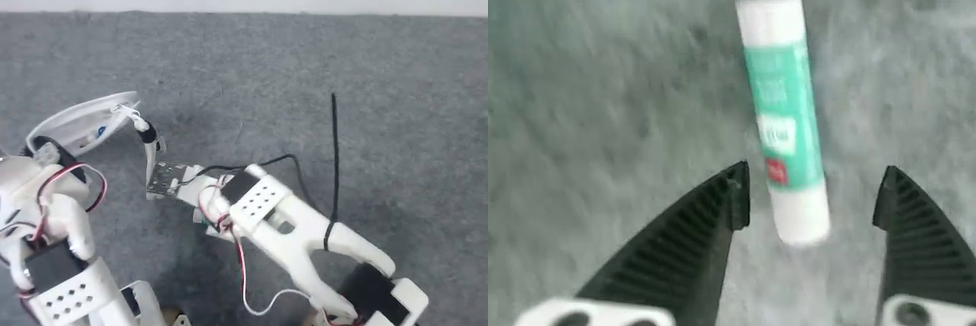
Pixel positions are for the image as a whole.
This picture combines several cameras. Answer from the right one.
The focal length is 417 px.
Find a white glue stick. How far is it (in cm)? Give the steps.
Position in the image: (781, 114)
Opposite edges: (757, 125), (815, 114)
Size in pixels = √((815 - 757)² + (125 - 114)²) = 59 px
Actual size ≈ 1.9 cm
Distance = focal length · actual size / size in pixels = 417 · 1.9 / 59 = 13.4 cm
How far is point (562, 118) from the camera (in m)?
0.145
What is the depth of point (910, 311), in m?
0.074
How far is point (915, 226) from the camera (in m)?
0.102
